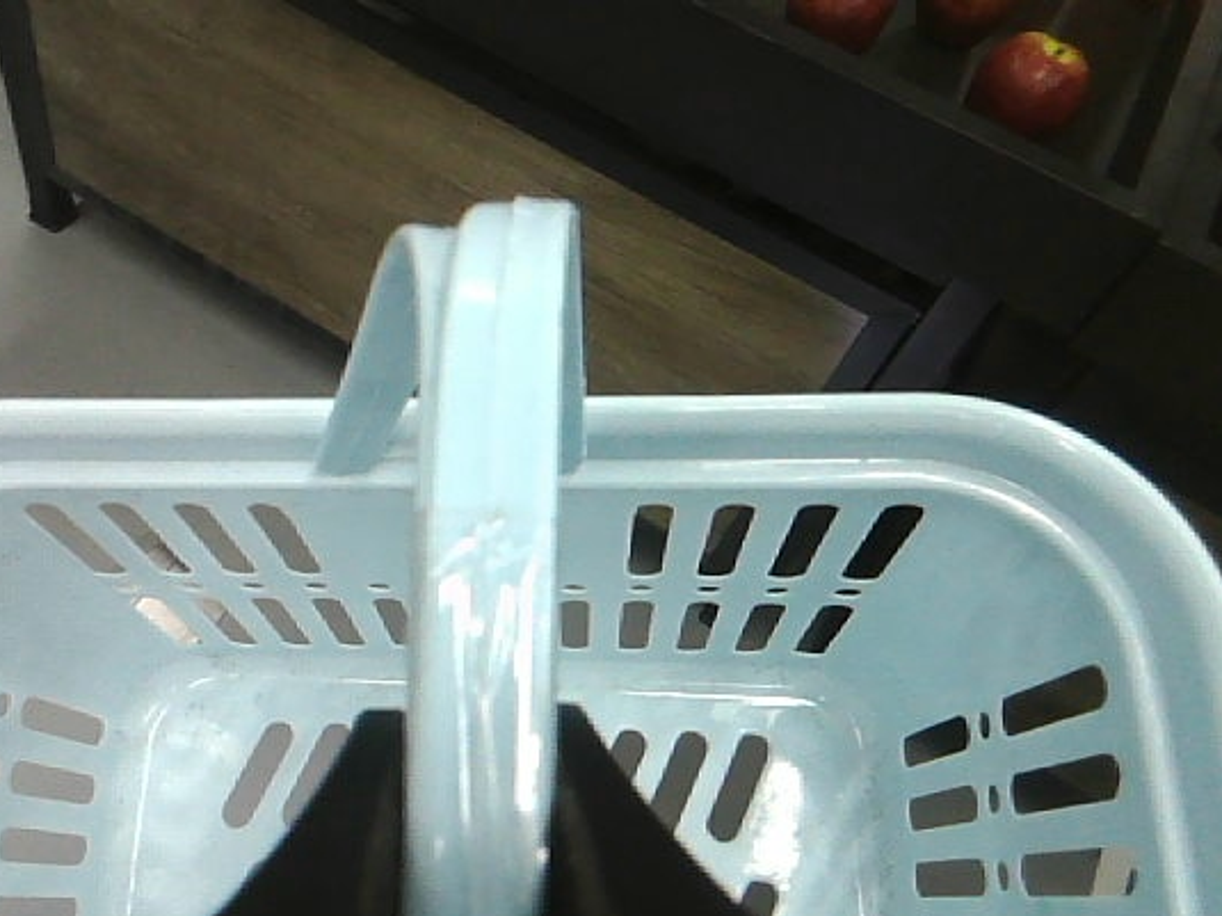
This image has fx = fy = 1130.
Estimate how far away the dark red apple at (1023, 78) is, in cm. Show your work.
Actual span ~ 7.2 cm
Endpoints: (985, 59), (1081, 107)
Span in the image = sqrt((1081 - 985)**2 + (107 - 59)**2) = 107 px
Distance = focal length * actual span / span in the image = 1130 * 7.2 / 107 = 76.0 cm
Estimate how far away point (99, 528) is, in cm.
26.4
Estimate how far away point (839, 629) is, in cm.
32.3
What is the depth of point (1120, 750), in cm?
20.7
